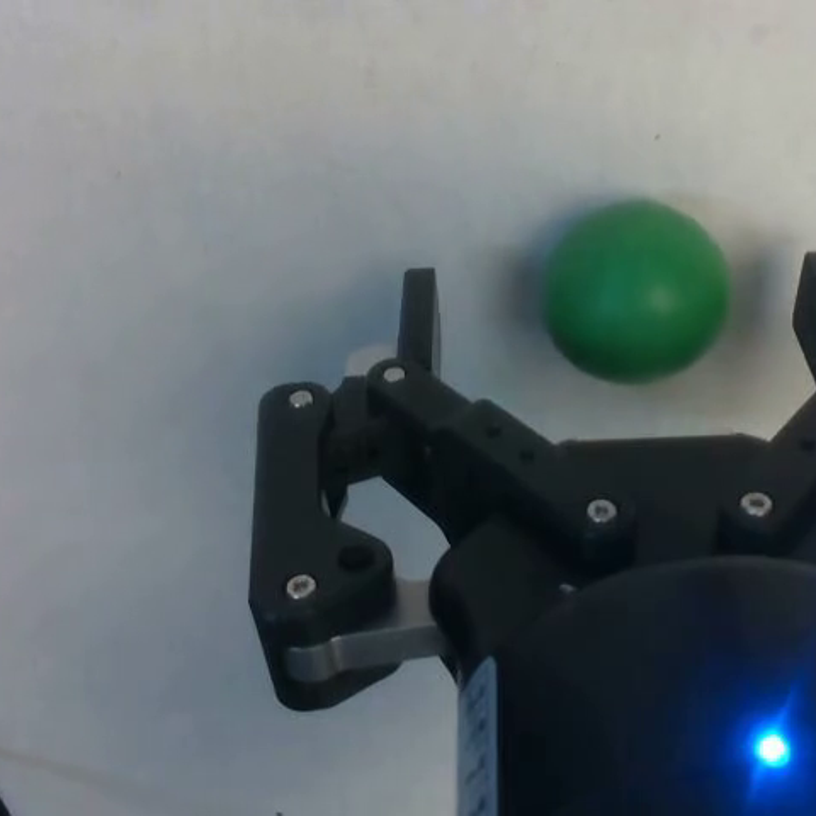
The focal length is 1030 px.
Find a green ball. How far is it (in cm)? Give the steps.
Location: (638, 289)
Opposite edges: (543, 290), (730, 290)
Size in the image = 730 − 543 = 187 px
Actual size ≈ 4.3 cm
Distance from the camera = focal length × actual size ÷ size in the image = 1030 × 4.3 ÷ 187 = 23.7 cm
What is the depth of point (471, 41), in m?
0.232
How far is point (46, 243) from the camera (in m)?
0.270
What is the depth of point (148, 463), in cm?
32.0
